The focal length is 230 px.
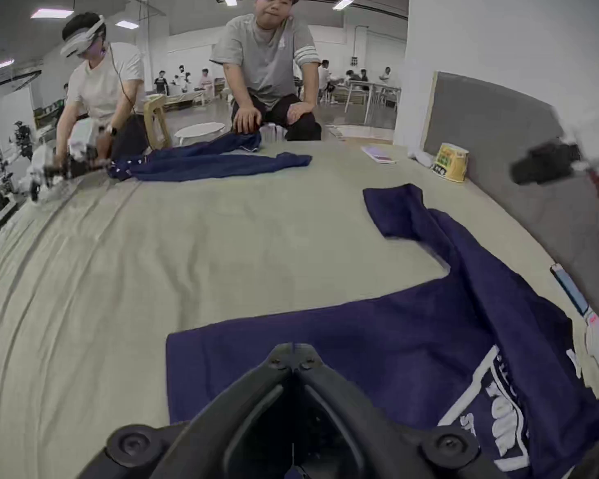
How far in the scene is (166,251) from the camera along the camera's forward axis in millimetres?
344

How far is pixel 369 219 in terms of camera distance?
43.7 cm

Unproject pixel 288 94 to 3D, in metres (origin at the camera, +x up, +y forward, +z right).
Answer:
(0.783, 1.097, -0.055)

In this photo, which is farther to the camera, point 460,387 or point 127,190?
point 127,190

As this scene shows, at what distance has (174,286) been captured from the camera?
290 millimetres

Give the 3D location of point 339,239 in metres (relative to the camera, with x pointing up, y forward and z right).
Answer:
(0.000, 0.386, 0.067)

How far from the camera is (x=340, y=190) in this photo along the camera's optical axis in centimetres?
52.7

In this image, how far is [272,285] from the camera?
305mm

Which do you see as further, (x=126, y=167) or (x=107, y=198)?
(x=126, y=167)

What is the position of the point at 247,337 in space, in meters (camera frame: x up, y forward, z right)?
(-0.105, 0.231, -0.056)

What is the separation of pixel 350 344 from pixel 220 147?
2.337 ft

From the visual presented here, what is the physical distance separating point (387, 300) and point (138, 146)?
113.9 cm

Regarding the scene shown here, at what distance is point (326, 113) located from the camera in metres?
4.645

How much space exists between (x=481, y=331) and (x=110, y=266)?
58.1cm

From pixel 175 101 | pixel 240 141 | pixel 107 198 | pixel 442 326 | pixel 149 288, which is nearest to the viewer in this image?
pixel 442 326

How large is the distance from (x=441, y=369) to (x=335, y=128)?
3.378 m

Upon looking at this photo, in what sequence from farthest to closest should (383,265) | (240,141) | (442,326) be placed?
(240,141) > (383,265) > (442,326)

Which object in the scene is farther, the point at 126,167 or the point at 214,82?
the point at 214,82

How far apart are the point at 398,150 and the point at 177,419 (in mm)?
1028

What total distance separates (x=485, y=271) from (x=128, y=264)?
0.584m

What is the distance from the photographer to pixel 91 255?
0.326m

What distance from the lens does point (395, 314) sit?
25.8 cm

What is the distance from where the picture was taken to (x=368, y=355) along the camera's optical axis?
0.218 m
